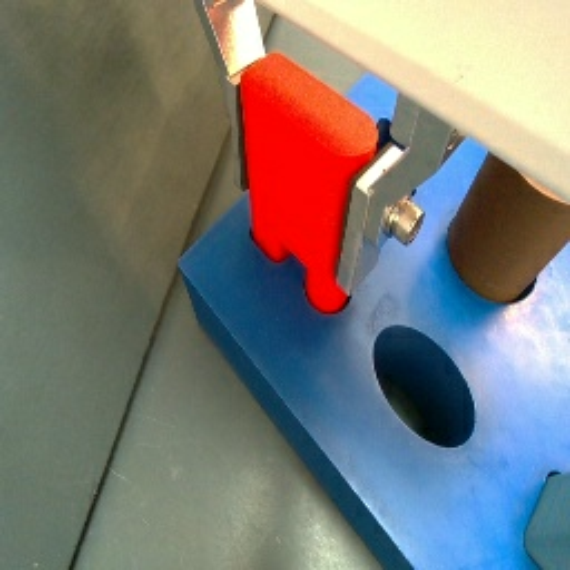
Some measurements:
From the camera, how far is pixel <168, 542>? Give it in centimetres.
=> ~16.5 centimetres
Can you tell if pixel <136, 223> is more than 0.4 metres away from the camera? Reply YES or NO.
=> NO
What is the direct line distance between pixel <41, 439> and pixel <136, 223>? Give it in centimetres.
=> ~9.3 centimetres
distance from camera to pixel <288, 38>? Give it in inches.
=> ~12.5 inches
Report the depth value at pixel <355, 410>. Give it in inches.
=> ~5.5 inches
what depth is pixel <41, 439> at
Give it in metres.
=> ~0.154 metres
